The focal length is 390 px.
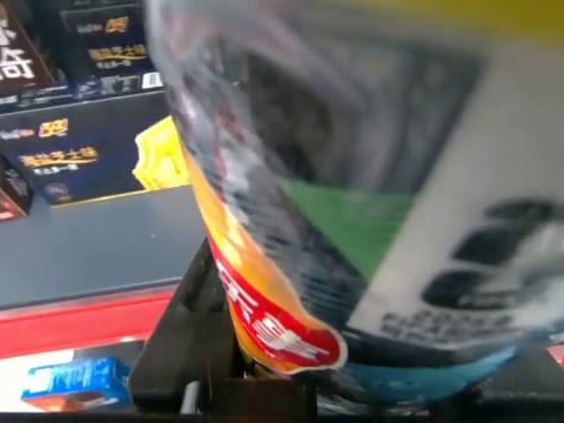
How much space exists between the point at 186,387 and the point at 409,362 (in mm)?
38

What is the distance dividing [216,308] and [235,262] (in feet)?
0.101

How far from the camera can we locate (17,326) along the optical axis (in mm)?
300

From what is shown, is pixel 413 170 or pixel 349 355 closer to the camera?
pixel 413 170

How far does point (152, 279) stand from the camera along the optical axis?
0.309 meters

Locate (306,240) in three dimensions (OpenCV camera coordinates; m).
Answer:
(0.003, 0.003, 0.046)

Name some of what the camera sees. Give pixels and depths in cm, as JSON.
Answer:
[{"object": "glossy printed package", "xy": [411, 176], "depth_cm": 3.8}]

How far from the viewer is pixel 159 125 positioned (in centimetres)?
30.3

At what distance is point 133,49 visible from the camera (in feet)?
1.345

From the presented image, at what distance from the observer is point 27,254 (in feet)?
1.089

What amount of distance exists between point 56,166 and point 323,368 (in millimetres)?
321

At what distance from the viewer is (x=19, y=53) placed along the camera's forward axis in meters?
0.389

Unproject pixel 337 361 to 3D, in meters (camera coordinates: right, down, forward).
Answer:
(0.009, 0.025, 0.063)

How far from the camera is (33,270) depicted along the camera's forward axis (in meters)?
0.322

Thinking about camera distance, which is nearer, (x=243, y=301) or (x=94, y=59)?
(x=243, y=301)

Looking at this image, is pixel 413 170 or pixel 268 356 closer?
pixel 413 170

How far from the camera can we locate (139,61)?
420mm

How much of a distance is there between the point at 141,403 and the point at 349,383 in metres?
0.036
